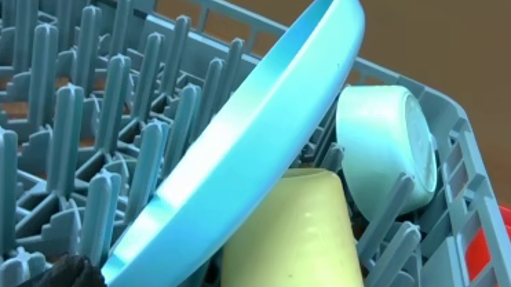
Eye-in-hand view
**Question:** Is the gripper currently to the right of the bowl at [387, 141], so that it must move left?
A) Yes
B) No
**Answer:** B

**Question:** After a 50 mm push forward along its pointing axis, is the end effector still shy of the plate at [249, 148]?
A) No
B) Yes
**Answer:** B

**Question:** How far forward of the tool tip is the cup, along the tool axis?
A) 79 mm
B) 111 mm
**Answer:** A

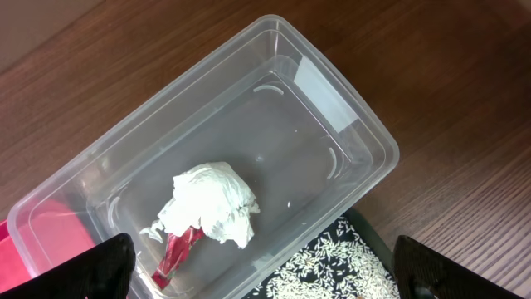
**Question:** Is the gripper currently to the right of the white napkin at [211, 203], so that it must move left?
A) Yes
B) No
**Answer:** A

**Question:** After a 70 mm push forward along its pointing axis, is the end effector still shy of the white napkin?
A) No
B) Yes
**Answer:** B

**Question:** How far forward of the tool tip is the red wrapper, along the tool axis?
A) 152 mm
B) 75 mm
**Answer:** A

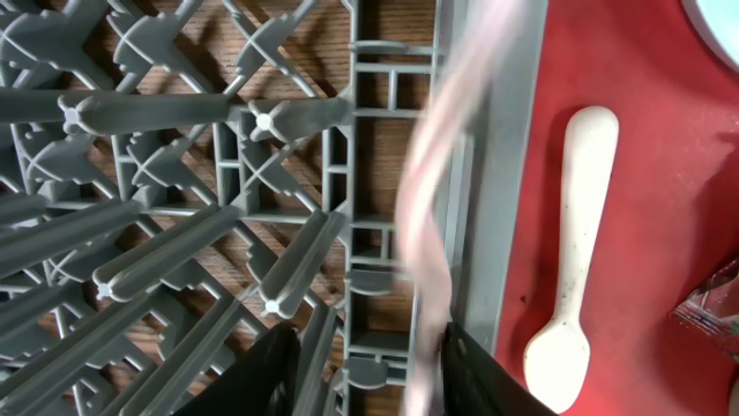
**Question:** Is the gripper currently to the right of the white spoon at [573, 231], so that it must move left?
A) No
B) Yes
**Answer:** A

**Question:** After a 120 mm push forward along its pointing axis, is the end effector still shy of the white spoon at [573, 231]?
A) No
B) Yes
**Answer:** A

